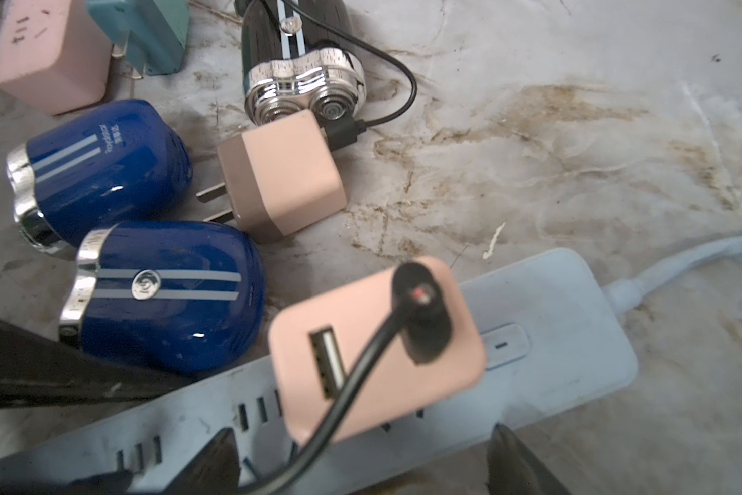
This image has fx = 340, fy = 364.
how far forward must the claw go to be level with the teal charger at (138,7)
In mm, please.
129 mm.
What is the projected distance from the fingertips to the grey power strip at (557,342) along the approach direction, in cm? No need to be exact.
2 cm.
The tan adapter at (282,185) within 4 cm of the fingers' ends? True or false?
False.
